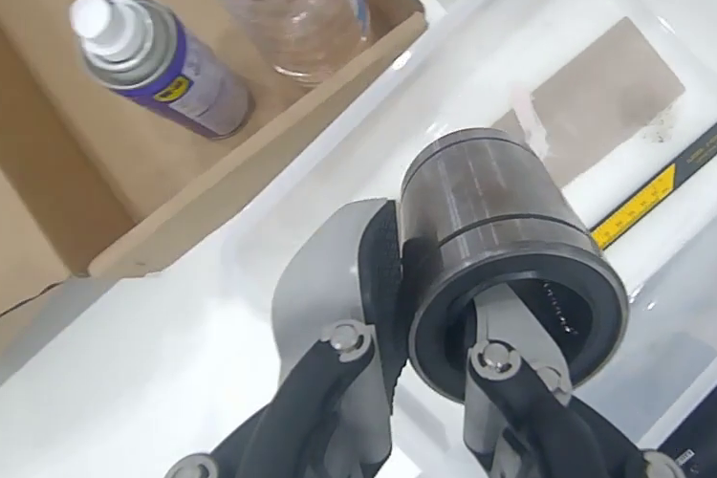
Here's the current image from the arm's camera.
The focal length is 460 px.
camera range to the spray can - 7 inches
